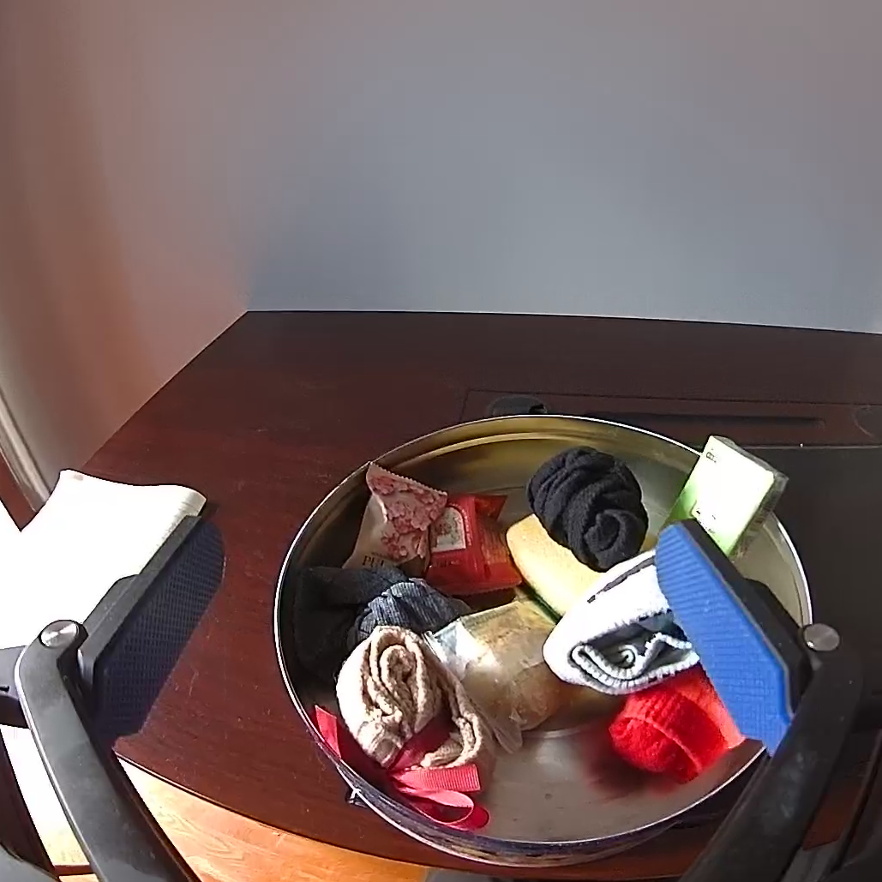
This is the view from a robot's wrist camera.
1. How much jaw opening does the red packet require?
45 millimeters
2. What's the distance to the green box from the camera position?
237 millimeters
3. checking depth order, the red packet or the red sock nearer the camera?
the red sock
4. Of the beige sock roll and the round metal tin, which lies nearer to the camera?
the beige sock roll
